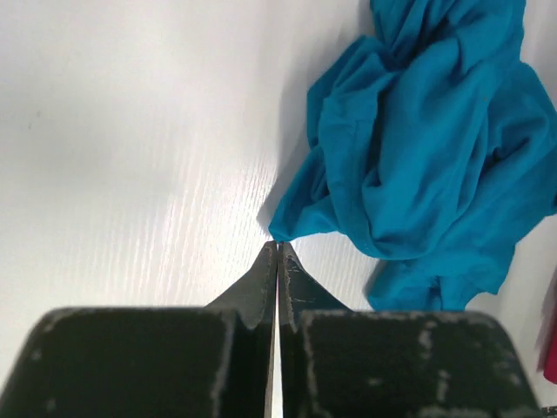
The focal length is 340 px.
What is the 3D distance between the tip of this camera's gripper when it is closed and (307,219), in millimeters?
92

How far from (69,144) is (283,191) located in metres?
0.133

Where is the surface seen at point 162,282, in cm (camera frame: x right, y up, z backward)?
(-7.8, -4.9, -22.2)

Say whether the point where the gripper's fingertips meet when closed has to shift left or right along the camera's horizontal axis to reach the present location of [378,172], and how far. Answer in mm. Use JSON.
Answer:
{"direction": "right", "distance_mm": 65}

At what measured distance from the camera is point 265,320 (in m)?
0.071

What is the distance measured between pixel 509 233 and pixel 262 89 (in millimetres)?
254

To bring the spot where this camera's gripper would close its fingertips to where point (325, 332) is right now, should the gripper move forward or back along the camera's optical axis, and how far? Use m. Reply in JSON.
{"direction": "back", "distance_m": 0.117}

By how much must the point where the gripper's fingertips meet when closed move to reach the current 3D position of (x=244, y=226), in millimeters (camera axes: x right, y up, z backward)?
(-24, 5, -86)

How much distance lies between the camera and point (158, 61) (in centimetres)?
19.7

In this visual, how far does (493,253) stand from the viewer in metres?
0.299

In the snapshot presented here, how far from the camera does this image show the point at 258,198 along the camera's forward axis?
0.235m

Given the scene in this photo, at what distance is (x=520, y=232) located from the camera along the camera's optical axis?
304 mm

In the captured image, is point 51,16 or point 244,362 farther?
point 51,16

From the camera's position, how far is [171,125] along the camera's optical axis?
206mm

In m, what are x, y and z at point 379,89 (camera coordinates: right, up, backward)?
(0.065, 0.077, -0.220)

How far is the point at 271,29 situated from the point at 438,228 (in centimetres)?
17.5

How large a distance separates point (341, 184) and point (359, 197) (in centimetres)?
1.4

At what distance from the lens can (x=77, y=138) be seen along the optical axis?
18.9 cm

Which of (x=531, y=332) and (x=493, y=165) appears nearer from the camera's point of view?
(x=493, y=165)

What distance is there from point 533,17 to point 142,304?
0.395 metres

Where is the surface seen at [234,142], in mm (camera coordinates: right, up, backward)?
(-30, 43, -222)

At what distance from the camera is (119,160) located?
0.653 feet

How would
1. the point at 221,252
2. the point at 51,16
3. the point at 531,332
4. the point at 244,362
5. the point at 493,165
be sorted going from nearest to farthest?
1. the point at 244,362
2. the point at 51,16
3. the point at 221,252
4. the point at 493,165
5. the point at 531,332

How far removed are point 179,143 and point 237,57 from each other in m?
0.065

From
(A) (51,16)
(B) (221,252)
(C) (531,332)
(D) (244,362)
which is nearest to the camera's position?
(D) (244,362)

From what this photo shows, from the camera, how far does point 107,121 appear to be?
7.60 inches

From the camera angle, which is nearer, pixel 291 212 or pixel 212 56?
pixel 212 56
